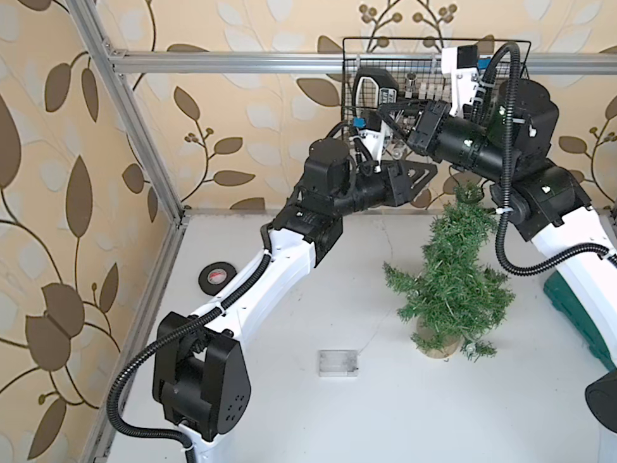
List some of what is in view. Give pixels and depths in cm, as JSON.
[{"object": "aluminium frame post", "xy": [160, 196], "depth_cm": 120.2}]
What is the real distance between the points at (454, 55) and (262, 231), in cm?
33.6
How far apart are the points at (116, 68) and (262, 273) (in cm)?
67.1
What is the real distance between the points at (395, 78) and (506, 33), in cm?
25.1
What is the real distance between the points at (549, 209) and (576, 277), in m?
0.082
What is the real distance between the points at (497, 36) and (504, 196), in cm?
52.6
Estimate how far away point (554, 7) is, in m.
0.871
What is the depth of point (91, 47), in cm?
90.0
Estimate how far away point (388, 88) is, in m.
0.839
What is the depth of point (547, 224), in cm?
51.4
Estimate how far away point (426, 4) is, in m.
0.869
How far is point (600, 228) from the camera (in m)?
0.526
